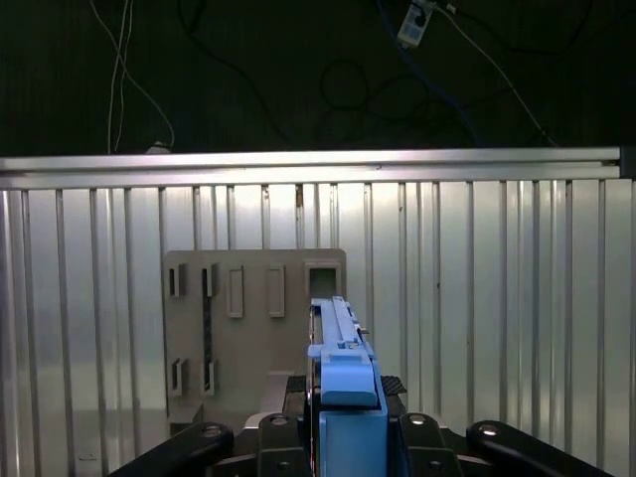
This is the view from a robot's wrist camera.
From the viewpoint of this shot, is the disk at [343, 389] under 6 cm away? Reply YES or NO. Answer: NO
Estimate depth: the holder plate at [249, 329]. [cm] Tell me briefly. Answer: Looks like 45 cm.
Guess how far the spot at pixel [547, 176] is from the lens. [cm] Tell me briefly. Answer: Somewhere near 46 cm.
I want to know how far the disk at [343, 389] is from the holder plate at [249, 329]. [cm] Tell me briefly. Answer: ~35 cm
Please determine whether the spot at pixel [491, 53] is closer to the camera than the spot at pixel [589, 403]. Reply YES or NO. Answer: NO
